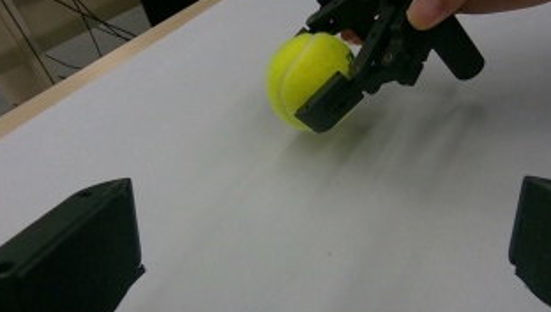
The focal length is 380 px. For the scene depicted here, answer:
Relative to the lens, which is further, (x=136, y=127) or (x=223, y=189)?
(x=136, y=127)

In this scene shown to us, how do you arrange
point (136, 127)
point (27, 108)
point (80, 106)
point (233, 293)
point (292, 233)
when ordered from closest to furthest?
point (233, 293) < point (292, 233) < point (136, 127) < point (80, 106) < point (27, 108)

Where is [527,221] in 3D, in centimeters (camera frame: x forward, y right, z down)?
(8.4, 5.7, 1.5)

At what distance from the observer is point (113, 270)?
0.081 meters

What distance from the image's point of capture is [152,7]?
153.5 cm

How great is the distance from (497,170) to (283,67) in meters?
0.163

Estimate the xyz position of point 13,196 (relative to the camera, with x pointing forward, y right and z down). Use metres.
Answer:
(0.318, -0.212, 0.033)

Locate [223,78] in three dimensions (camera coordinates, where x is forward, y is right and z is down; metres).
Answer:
(0.419, -0.056, -0.084)

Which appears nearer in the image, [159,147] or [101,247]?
[101,247]

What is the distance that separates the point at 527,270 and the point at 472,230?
6.01 inches

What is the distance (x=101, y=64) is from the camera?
0.553m

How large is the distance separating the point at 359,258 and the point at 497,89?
219 millimetres

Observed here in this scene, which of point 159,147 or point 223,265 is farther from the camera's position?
point 159,147

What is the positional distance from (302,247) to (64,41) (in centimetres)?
172.6

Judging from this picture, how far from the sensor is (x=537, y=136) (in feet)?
0.906

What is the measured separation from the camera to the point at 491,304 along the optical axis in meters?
0.188

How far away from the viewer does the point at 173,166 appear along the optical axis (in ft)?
1.030

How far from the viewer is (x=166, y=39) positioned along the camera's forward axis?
52.7 centimetres

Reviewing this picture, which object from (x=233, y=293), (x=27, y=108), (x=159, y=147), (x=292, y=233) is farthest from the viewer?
(x=27, y=108)

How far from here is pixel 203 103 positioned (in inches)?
15.19

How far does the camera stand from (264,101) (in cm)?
37.1

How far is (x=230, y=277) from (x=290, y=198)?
2.76 inches
